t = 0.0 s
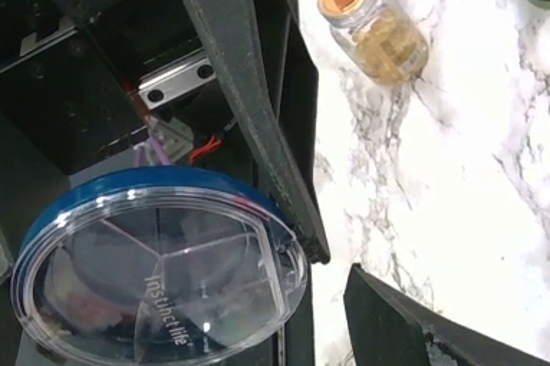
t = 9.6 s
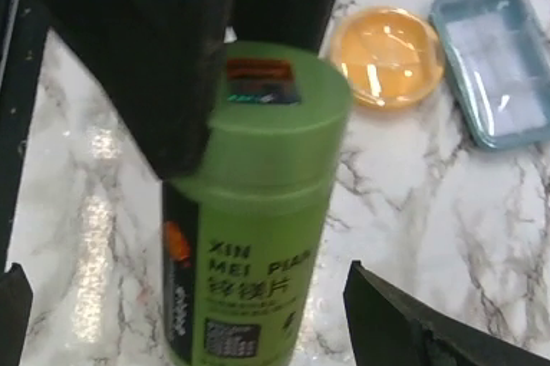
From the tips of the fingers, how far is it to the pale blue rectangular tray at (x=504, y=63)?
roughly 329mm
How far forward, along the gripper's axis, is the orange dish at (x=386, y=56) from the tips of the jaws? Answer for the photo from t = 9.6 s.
roughly 244mm
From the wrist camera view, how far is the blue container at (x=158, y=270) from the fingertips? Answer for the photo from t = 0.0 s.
roughly 10mm
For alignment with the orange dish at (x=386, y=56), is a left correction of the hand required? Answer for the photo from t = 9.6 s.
no
